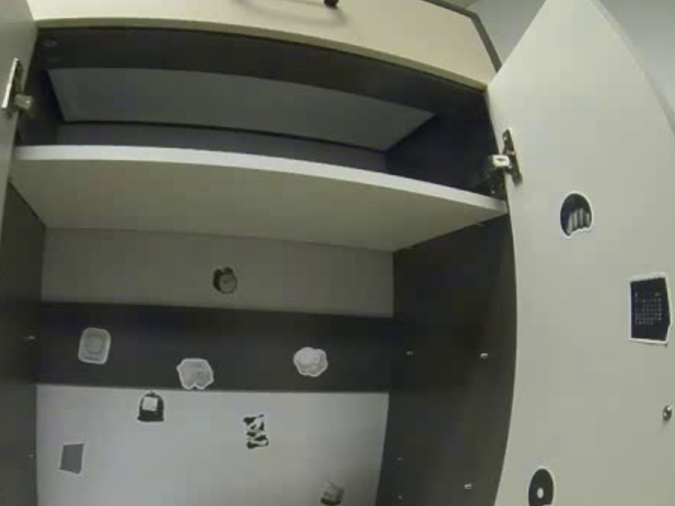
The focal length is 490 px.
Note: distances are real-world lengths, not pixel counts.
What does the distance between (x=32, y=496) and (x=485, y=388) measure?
0.550 meters

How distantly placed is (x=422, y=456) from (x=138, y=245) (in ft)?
1.565

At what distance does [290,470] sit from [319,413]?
97mm

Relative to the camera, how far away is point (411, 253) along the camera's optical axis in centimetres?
67.2

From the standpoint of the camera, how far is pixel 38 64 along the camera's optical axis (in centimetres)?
40.3

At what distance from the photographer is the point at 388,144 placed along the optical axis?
714 mm

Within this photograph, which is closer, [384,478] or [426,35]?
[426,35]

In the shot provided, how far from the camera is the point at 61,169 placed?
0.371 m

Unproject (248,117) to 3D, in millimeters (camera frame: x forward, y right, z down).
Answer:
(629, -105, -211)

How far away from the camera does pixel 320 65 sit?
49.5 centimetres

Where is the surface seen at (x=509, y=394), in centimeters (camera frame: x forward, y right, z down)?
(43.6, 17.7, 14.0)

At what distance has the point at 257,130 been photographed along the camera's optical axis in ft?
2.214

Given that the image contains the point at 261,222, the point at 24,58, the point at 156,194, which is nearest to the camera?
the point at 24,58

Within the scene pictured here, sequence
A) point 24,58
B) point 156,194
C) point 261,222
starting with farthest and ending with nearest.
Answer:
point 261,222, point 156,194, point 24,58

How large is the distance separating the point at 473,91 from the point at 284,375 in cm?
47.0

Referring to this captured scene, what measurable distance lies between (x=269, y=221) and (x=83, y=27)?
0.320 metres

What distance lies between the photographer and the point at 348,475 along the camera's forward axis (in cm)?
61.4

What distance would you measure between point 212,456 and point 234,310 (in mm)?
221

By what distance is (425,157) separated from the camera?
2.100 feet

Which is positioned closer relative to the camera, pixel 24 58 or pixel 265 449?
pixel 24 58

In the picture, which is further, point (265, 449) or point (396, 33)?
point (265, 449)

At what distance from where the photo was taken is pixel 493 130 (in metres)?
0.504

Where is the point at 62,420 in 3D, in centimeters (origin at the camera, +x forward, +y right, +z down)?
(49.6, -33.9, 23.5)
